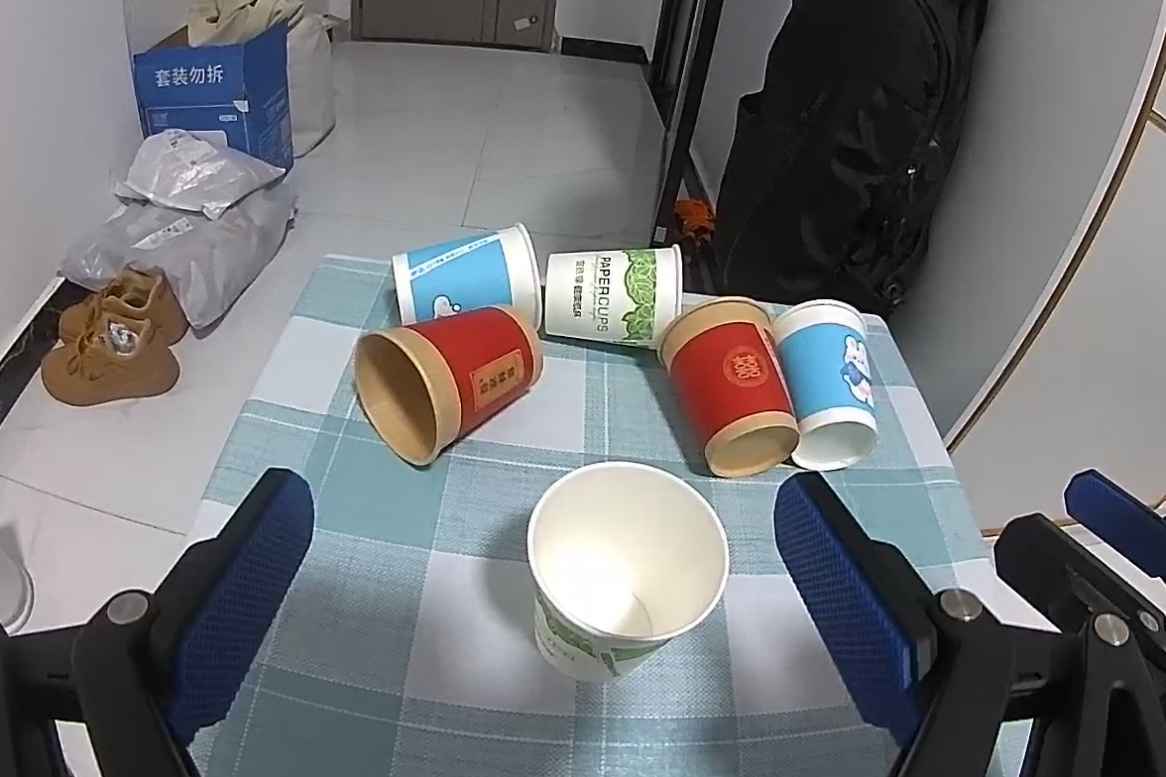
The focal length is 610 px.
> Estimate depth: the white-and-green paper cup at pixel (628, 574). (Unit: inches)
About 9.8 in
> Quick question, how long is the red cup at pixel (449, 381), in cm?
About 9.9 cm
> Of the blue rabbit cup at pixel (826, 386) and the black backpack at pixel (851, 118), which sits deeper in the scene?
The black backpack
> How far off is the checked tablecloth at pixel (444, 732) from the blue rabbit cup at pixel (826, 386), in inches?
About 10.1 in
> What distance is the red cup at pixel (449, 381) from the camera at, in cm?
About 27.9 cm
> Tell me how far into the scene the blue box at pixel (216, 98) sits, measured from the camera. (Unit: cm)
About 106.7 cm
